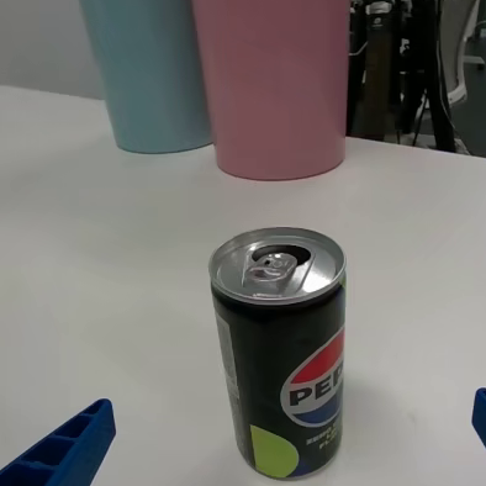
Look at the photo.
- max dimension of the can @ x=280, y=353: 112 mm
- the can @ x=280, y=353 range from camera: 173 mm
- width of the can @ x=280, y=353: 48 mm
